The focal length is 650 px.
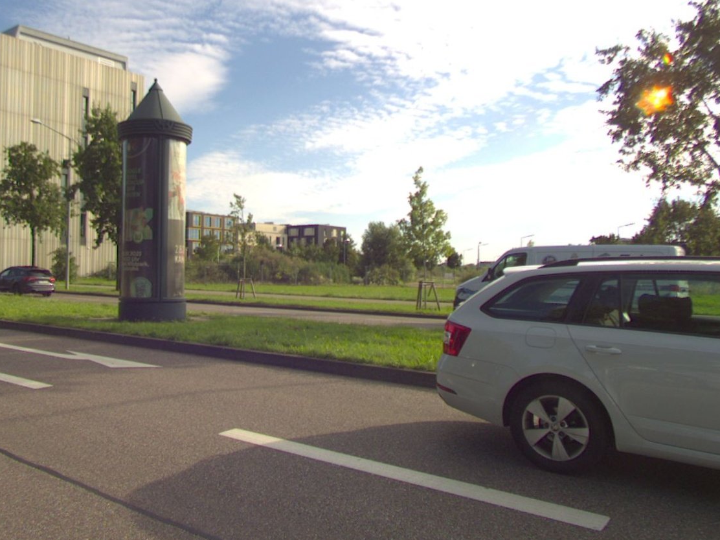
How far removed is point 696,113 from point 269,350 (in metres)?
18.0

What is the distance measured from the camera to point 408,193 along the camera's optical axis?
24.8 metres

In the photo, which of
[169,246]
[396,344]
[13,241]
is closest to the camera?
[396,344]

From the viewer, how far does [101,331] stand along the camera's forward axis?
1157 cm

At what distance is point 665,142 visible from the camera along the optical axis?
20.9m

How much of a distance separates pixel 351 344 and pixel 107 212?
3158cm

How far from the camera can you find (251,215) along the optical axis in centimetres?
2965

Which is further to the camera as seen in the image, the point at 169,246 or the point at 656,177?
the point at 656,177

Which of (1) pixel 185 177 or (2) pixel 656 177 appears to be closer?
(1) pixel 185 177

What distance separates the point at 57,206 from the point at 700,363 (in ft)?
138

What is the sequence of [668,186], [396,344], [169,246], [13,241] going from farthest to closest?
[13,241], [668,186], [169,246], [396,344]

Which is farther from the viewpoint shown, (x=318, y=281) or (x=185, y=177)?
(x=318, y=281)

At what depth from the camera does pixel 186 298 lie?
46.5 ft

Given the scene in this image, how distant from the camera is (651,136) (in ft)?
74.4

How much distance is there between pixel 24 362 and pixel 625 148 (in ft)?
66.5

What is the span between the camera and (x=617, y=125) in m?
21.9

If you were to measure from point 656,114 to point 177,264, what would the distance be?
16.6 metres

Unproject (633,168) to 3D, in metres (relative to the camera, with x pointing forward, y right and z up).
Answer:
(22.05, 8.48, 3.14)

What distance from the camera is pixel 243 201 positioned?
98.6 ft

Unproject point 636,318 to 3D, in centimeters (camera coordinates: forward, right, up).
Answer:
(485, 187, -32)

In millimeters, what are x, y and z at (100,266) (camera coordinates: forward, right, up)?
(67276, -28489, 333)

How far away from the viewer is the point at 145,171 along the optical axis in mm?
13457

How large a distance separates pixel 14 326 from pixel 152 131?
509cm
